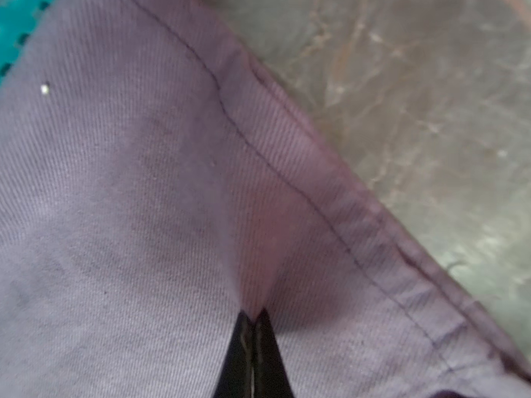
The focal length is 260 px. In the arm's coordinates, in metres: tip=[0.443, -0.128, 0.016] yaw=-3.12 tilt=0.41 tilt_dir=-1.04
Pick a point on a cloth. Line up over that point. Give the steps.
Cloth: at (125, 216)
Going straight down, the gripper lands at: (250, 329)
Offset right in the image ≈ -0.048 m
Offset up in the image ≈ 0.039 m
Image right, in the arm's axes = (cos(yaw), sin(yaw)) = (cos(-3.12), sin(-3.12)) = (-1.000, -0.022)
Image up, in the arm's axes = (-sin(yaw), cos(yaw)) = (0.022, -1.000)
Move = offset right * image right + offset up * image up = -0.048 * (-1.000, -0.022) + 0.039 * (0.022, -1.000) = (0.049, -0.038) m
Target = tip + move = (0.443, -0.128) + (0.049, -0.038) = (0.492, -0.166) m
Length of the move = sqrt(0.049^2 + (-0.038)^2) = 0.062 m
Lined up before the move (within 0.02 m)? 0.062 >= 0.02, so no
